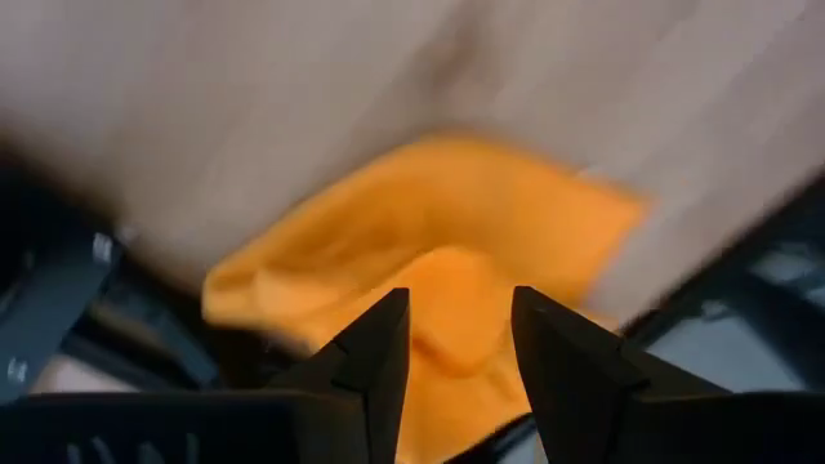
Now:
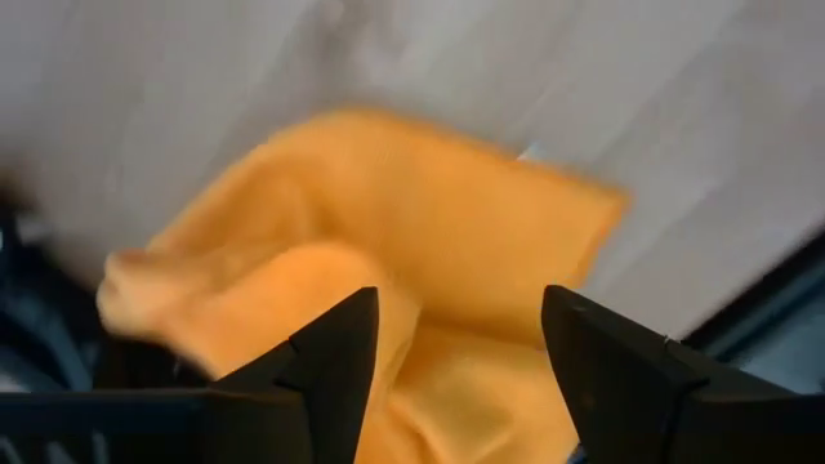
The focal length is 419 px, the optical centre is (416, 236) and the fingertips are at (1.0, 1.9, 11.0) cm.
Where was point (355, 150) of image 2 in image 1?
[455, 171]
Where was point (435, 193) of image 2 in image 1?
[516, 203]
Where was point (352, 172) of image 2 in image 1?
[452, 188]
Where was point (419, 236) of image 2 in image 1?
[501, 235]
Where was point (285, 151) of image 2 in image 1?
[399, 172]
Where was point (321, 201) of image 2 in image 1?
[427, 212]
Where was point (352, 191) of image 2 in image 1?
[452, 203]
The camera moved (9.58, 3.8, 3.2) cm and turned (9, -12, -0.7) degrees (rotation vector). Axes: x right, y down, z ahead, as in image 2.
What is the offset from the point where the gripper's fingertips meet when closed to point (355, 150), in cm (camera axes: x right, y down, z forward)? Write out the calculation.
Match in image 1: (455, 171)
Lens distortion: small
Without the rotation = (455, 171) rotated by (-9, 12, 0.7) degrees = (546, 237)
Parallax in x = 546 − 355 = 191 px
Pixels from centre = 546 − 416 = 130 px
Depth = (focal length × move right − pixels from centre × move ahead) ÷ parallax = (419 × 9.58 − 130 × 3.2) ÷ 191 = (4014.02 − 416) ÷ 191 = 3598.02 ÷ 191 = 18.8 cm
Right of the camera = (x − centre x) × depth ÷ focal length = (355 − 416) × 18.8 ÷ 419 = -2.7 cm
Down from the camera = (y − centre y) × depth ÷ focal length = (150 − 236) × 18.8 ÷ 419 = -3.9 cm
From the fingertips = (right, down, depth) − fingertips = (-2.7, -3.9, 18.8) − (1.0, 1.9, 11.0) = (-3.7, -5.8, 7.8) cm
Between the fingers? no
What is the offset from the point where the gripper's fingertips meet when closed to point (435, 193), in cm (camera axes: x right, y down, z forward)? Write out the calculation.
Match in image 1: (516, 203)
Lens distortion: small
Without the rotation = (516, 203) rotated by (-9, 12, 0.7) degrees = (615, 271)
Parallax in x = 615 − 435 = 180 px
Pixels from centre = 615 − 416 = 199 px
Depth = (focal length × move right − pixels from centre × move ahead) ÷ parallax = (419 × 9.58 − 199 × 3.2) ÷ 180 = (4014.02 − 636.8) ÷ 180 = 3377.22 ÷ 180 = 18.8 cm
Right of the camera = (x − centre x) × depth ÷ focal length = (435 − 416) × 18.8 ÷ 419 = 0.9 cm
Down from the camera = (y − centre y) × depth ÷ focal length = (193 − 236) × 18.8 ÷ 419 = -1.9 cm
From the fingertips = (right, down, depth) − fingertips = (0.9, -1.9, 18.8) − (1.0, 1.9, 11.0) = (-0.1, -3.8, 7.8) cm
Between the fingers? no
